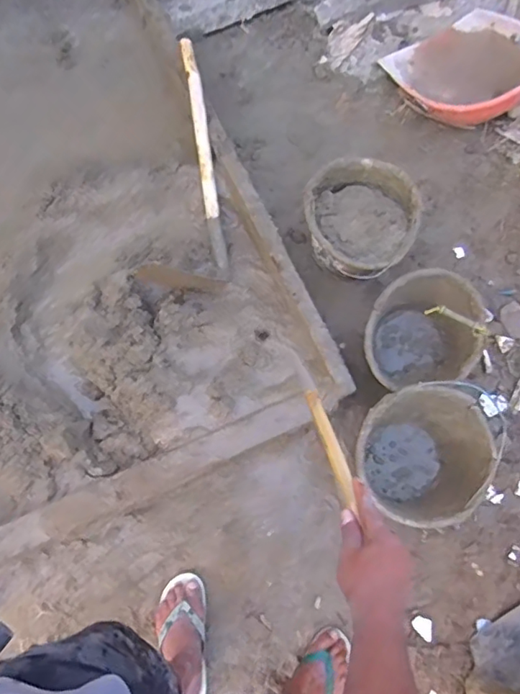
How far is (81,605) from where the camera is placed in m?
1.259

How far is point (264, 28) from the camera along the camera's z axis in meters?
1.818

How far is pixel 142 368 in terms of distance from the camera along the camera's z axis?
4.337 ft

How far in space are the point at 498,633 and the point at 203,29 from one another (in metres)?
1.893

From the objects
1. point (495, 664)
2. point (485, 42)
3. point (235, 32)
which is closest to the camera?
point (495, 664)

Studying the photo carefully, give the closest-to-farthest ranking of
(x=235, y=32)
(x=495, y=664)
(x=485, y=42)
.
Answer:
(x=495, y=664) → (x=485, y=42) → (x=235, y=32)

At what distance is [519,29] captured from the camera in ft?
5.572

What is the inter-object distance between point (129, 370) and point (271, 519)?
490 mm

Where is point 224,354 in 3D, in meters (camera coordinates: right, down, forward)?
(-0.088, 0.019, 1.353)

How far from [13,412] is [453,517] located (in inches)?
39.83

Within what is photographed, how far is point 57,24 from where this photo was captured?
184.2 centimetres

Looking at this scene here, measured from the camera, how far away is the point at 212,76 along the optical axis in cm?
172.8

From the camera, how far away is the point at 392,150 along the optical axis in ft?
5.290

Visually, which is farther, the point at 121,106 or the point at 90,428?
the point at 121,106

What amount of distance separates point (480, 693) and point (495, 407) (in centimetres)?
63.1

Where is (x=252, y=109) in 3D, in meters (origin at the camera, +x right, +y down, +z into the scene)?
(-0.021, -0.728, 1.690)

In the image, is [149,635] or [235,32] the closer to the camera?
[149,635]

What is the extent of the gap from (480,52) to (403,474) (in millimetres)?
1259

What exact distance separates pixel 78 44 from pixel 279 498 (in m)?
1.590

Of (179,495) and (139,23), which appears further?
(139,23)

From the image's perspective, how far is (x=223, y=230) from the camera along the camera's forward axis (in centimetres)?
149.9

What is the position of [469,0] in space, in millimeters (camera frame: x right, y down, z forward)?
(698, -1154, 1814)

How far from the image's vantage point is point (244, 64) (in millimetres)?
1754
